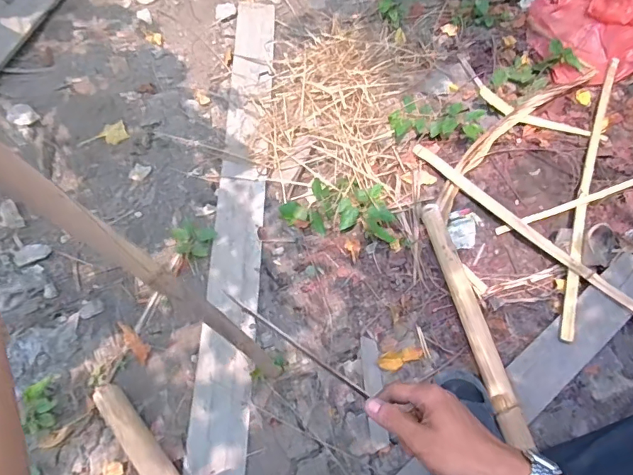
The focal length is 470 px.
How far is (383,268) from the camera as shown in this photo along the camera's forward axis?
1.019 meters

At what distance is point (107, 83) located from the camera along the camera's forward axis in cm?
129.0

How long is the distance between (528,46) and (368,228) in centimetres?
73.7

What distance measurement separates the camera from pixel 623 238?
36.92 inches

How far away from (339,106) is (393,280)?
486 mm

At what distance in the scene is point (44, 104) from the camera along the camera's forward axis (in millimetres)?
1249

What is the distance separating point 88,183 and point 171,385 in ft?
1.810

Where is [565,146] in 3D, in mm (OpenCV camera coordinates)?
(627, -228, 1106)

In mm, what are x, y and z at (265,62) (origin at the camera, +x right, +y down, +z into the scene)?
(-132, -484, 1337)

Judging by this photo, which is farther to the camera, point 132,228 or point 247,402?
point 132,228

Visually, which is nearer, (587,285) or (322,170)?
(587,285)

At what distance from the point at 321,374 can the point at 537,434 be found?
413 mm

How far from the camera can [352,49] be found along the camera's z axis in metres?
1.316

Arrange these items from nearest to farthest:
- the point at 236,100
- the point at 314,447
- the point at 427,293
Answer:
the point at 314,447 → the point at 427,293 → the point at 236,100

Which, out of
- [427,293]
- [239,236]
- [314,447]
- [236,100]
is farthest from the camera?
[236,100]

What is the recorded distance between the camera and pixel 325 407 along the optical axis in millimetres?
885

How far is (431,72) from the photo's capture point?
1.265 meters

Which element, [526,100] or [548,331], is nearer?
[548,331]

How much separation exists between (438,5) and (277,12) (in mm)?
491

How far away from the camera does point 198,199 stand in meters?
1.162

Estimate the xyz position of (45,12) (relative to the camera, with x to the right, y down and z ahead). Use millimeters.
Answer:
(-700, -591, 1346)

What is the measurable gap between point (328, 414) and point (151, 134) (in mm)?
818

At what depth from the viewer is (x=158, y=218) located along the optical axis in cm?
114.6
